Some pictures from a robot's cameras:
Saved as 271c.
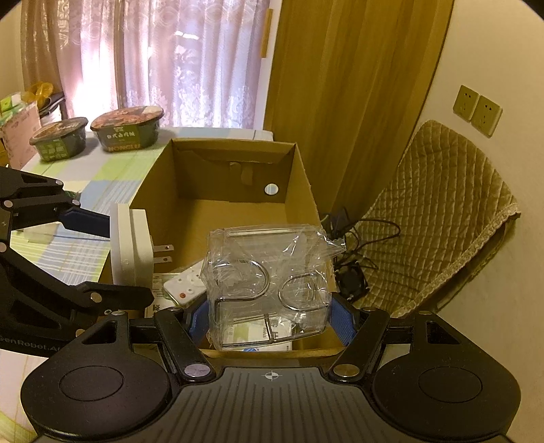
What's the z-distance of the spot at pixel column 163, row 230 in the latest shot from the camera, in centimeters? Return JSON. {"value_cm": 37}
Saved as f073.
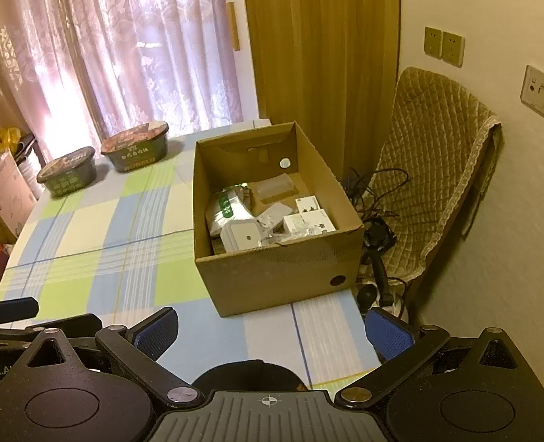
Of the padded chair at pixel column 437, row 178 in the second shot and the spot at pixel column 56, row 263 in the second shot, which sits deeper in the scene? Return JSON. {"value": "padded chair at pixel column 437, row 178 in the second shot"}
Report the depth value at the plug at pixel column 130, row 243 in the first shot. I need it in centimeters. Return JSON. {"value_cm": 14}
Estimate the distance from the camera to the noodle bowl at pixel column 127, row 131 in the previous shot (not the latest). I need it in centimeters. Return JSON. {"value_cm": 53}
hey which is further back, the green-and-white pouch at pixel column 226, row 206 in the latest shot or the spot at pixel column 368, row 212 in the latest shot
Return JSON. {"value": "spot at pixel column 368, row 212 in the latest shot"}
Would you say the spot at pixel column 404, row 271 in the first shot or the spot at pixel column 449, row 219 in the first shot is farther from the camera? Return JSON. {"value": "spot at pixel column 404, row 271 in the first shot"}
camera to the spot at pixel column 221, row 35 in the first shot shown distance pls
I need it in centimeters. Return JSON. {"value_cm": 109}
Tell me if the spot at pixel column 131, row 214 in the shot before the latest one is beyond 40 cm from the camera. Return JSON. {"value": false}
